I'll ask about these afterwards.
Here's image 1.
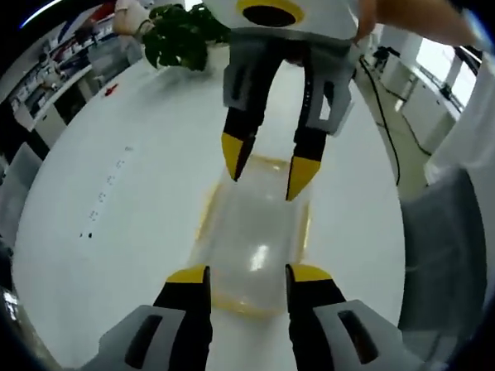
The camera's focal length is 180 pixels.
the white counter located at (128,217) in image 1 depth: 9.9 inches.
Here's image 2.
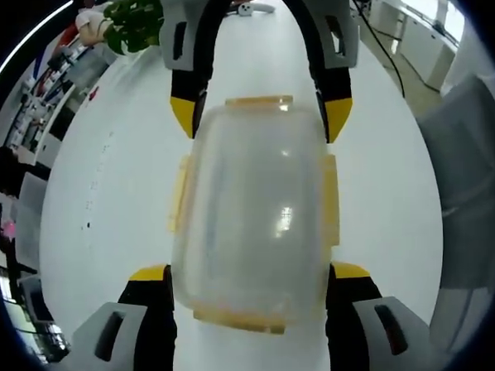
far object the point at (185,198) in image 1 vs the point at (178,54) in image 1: The point at (178,54) in image 1.
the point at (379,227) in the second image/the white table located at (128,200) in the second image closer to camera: The point at (379,227) in the second image.
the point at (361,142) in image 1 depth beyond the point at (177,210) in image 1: 3.1 inches.
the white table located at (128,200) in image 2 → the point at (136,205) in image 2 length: 0.9 inches.
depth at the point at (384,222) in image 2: 5.9 inches.
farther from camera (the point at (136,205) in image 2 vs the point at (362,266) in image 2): The point at (136,205) in image 2.
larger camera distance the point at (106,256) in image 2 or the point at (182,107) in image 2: The point at (106,256) in image 2.
